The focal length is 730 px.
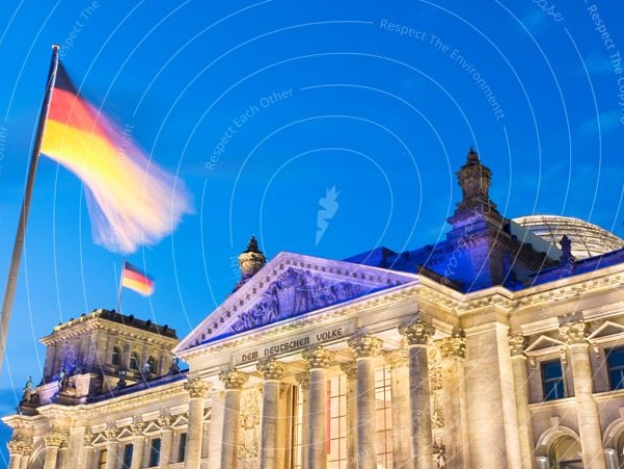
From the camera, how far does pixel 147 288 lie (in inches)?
2360

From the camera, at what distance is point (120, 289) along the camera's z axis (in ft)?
220

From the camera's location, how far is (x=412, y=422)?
38647 millimetres

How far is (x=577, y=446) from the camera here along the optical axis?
39.0m

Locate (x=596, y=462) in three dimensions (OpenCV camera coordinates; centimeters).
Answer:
(1457, 1165, 3704)

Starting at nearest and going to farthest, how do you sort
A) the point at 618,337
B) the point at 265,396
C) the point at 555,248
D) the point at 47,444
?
the point at 618,337 < the point at 265,396 < the point at 555,248 < the point at 47,444

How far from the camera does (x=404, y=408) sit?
142 ft

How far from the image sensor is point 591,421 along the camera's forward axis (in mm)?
37909

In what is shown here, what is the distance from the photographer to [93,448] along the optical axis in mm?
69767

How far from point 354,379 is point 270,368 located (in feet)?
18.2

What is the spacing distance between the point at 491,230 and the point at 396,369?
414 inches

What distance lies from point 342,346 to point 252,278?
8782 millimetres

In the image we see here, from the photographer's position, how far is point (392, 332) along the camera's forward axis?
4225cm

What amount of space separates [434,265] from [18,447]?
48880mm

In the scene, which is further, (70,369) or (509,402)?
(70,369)

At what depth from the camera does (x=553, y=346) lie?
41192mm

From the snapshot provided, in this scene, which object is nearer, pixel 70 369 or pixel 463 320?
pixel 463 320

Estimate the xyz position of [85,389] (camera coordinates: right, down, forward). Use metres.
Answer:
(-22.65, 15.50, 73.50)

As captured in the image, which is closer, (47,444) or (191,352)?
(191,352)

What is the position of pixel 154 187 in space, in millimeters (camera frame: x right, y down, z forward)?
(-5854, -1731, 27300)

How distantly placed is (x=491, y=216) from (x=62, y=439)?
1903 inches

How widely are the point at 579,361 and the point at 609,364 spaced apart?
61.5 inches

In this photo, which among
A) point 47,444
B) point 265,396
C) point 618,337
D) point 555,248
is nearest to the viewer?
point 618,337
